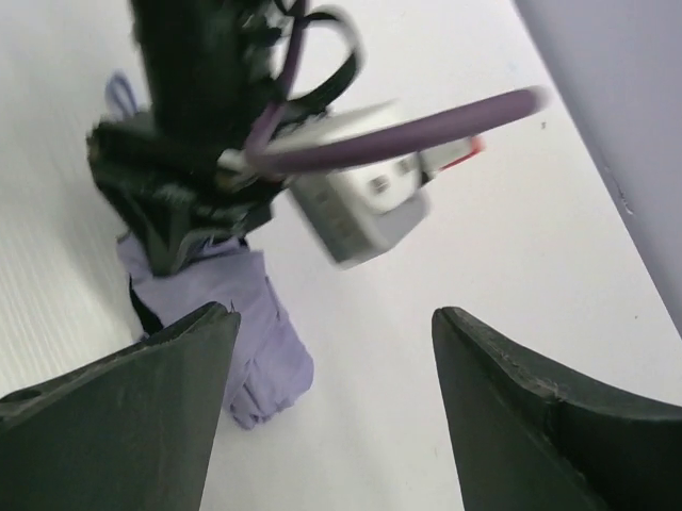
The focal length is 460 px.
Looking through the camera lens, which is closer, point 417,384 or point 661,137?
point 417,384

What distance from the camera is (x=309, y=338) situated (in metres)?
0.341

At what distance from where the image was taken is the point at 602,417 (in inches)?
2.20

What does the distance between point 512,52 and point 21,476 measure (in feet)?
2.147

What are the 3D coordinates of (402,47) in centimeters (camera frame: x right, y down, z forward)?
(6.5, -22.0, 48.2)

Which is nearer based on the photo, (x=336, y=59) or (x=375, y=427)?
(x=375, y=427)

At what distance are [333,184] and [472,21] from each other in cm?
51.2

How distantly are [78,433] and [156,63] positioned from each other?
0.164m

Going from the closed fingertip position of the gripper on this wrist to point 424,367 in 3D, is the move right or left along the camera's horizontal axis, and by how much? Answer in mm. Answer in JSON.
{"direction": "right", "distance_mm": 72}

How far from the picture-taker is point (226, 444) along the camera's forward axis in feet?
0.963

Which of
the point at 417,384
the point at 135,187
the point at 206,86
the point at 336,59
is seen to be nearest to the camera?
the point at 206,86

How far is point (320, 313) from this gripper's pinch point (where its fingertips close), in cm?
20.3

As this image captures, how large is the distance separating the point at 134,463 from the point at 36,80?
312 millimetres

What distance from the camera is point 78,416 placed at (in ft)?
0.201

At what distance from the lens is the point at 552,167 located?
0.556m

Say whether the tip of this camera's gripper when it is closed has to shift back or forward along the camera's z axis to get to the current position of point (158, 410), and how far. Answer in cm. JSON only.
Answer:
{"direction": "back", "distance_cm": 6.2}

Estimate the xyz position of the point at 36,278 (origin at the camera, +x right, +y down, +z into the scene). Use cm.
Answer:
(-17.9, 1.3, 26.8)

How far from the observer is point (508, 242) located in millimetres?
478

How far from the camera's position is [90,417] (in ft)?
0.211

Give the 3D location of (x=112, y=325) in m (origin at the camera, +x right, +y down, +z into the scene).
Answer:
(-0.140, 0.043, 0.281)

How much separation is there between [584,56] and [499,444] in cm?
67.8

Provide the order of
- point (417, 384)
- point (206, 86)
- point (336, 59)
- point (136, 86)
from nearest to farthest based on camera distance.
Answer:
1. point (206, 86)
2. point (136, 86)
3. point (417, 384)
4. point (336, 59)

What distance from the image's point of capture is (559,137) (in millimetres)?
583

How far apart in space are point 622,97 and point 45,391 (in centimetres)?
70.4

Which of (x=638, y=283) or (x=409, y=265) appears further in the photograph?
(x=638, y=283)

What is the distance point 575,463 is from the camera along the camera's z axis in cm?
6.2

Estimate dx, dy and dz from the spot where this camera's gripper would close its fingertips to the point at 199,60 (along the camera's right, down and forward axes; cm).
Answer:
(-5.2, -9.4, 2.9)
